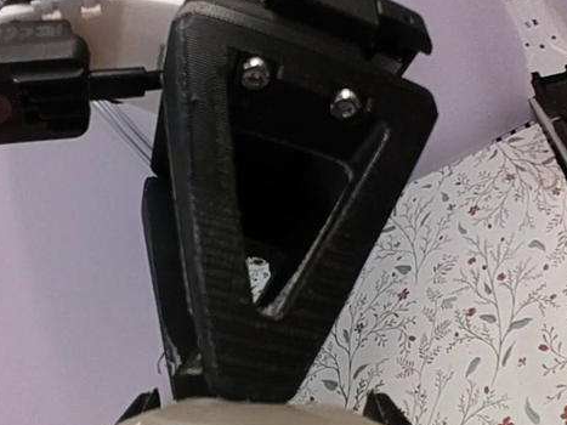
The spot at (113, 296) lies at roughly 0.724 metres from the camera.
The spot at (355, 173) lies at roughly 0.092 metres from the camera.
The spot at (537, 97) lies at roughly 0.424 metres from the camera.
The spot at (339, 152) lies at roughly 0.097 metres from the camera.
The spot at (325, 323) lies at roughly 0.076 metres from the camera.
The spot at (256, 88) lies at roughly 0.084 metres from the camera.
